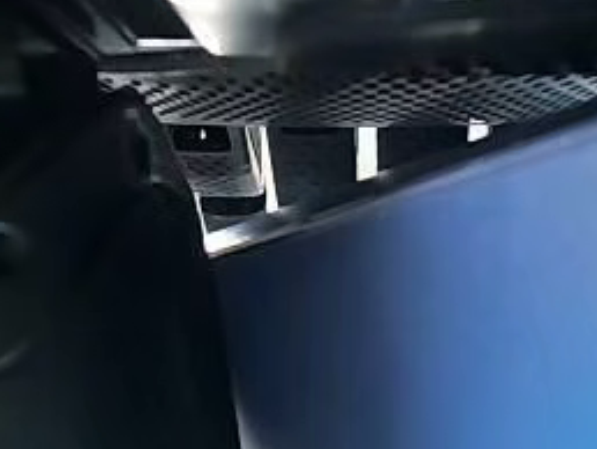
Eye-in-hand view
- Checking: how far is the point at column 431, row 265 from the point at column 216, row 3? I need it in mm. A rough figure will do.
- As the crow flies, the point at column 431, row 265 to the point at column 216, row 3 is 28 mm.
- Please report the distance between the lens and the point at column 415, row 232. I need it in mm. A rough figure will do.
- By my estimate, the point at column 415, row 232 is 64 mm from the camera.
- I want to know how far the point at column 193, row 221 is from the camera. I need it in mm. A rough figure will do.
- From the lens, the point at column 193, row 221 is about 70 mm away.
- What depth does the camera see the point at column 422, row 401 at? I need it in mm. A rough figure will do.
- The camera is separated from the point at column 422, row 401 by 67 mm.
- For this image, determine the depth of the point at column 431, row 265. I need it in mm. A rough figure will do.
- In this image, the depth of the point at column 431, row 265 is roughly 63 mm.
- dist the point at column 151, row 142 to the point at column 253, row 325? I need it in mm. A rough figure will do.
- Between the point at column 151, row 142 and the point at column 253, row 325, the distance is 23 mm.
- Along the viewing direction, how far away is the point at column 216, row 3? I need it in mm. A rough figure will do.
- The point at column 216, row 3 is at a depth of 58 mm.
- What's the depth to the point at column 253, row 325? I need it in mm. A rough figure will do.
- Along the camera's viewing axis, the point at column 253, row 325 is 77 mm out.
